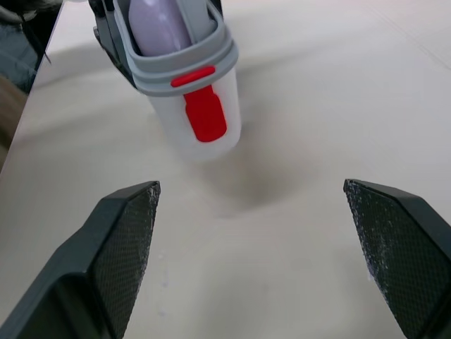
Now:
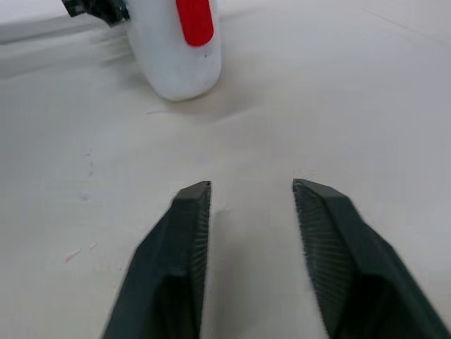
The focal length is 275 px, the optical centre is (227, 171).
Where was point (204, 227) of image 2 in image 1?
on the gripper
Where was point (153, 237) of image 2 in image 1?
on the gripper
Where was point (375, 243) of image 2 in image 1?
on the gripper
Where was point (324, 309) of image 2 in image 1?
on the gripper
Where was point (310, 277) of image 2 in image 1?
on the gripper
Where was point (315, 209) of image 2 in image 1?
on the gripper
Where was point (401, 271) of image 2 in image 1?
on the gripper
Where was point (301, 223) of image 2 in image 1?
on the gripper
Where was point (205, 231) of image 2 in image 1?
on the gripper
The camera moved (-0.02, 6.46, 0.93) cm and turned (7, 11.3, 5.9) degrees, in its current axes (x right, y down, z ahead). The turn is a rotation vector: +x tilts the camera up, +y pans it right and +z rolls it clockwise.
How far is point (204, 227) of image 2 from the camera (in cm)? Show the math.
Same point in image 1: it moves with the camera, so can't triangulate
Estimated depth ≈ 8.2 cm
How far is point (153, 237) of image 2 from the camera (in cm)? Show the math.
Same point in image 1: it moves with the camera, so can't triangulate
Estimated depth ≈ 6.9 cm
